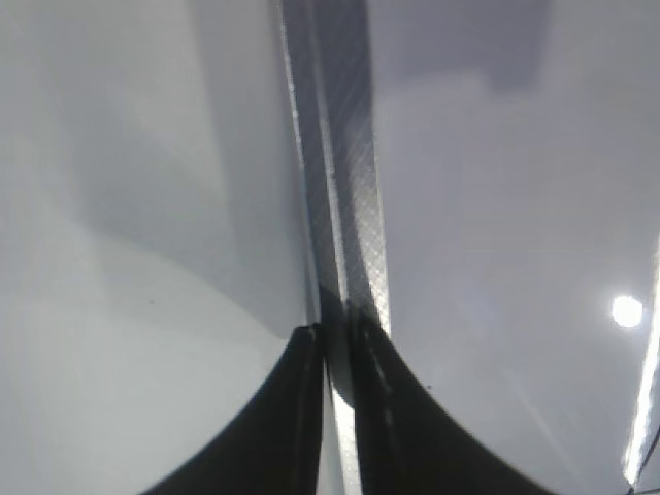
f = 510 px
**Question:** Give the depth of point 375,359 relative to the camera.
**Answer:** 9.8 cm

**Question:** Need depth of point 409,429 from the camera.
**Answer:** 7.7 cm

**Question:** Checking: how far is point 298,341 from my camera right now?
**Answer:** 10.7 cm

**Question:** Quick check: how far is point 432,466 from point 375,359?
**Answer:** 3.2 cm

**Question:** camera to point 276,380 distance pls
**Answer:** 9.2 cm

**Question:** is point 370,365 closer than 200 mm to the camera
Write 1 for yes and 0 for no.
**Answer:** 1

